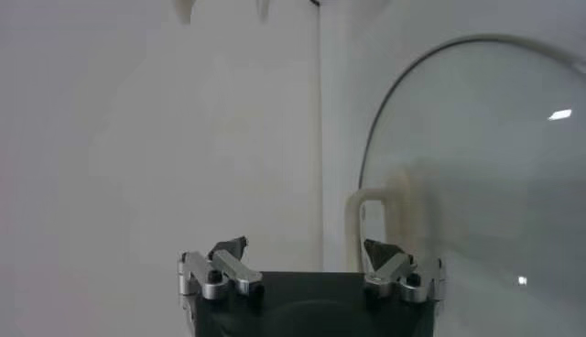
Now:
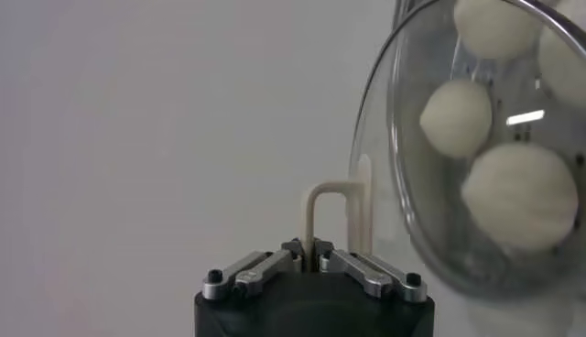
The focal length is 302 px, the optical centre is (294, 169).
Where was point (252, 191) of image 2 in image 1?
[74, 45]
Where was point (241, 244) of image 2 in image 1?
[64, 102]
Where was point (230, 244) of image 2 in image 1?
[50, 103]
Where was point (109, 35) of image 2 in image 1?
out of view
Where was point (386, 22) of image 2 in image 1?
out of view
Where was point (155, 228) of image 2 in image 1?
out of view
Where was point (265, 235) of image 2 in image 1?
[91, 93]
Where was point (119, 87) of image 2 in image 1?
out of view
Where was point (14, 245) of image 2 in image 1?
out of view
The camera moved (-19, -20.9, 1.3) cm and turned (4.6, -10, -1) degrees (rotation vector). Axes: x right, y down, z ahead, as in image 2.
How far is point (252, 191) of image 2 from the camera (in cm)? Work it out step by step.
In image 1: (74, 45)
Lens distortion: small
Corrected for the turn = (74, 45) rotated by (-4.6, 10, 1) degrees = (152, 80)
Parallax in y = 80 - 191 = -111 px
Pixels from centre = 80 - 169 = -89 px
Depth = (focal length * move down - pixels from centre * move ahead) / parallax = (302 * (-20.9) - (-89) * 1.3) / (-111) = (-6311.8 - (-115.7)) / (-111) = -6196.1 / (-111) = 55.8 cm
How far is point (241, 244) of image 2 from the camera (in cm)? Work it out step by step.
In image 1: (64, 102)
Lens distortion: small
Corrected for the turn = (64, 102) rotated by (-4.6, 10, 1) degrees = (141, 130)
Parallax in y = 130 - 244 = -114 px
Pixels from centre = 130 - 169 = -39 px
Depth = (focal length * move down - pixels from centre * move ahead) / parallax = (302 * (-20.9) - (-39) * 1.3) / (-114) = (-6311.8 - (-50.7)) / (-114) = -6261.1 / (-114) = 54.9 cm
